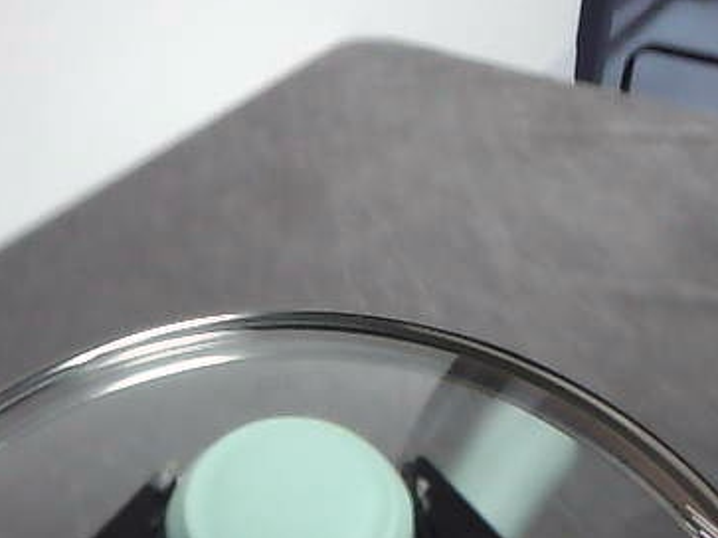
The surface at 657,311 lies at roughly 0.559 metres from the camera.
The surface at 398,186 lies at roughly 0.673 metres from the camera.
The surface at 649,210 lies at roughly 0.652 metres from the camera.
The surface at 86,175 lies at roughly 0.656 metres from the camera.
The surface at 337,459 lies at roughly 0.114 metres from the camera.
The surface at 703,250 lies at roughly 0.611 metres from the camera.
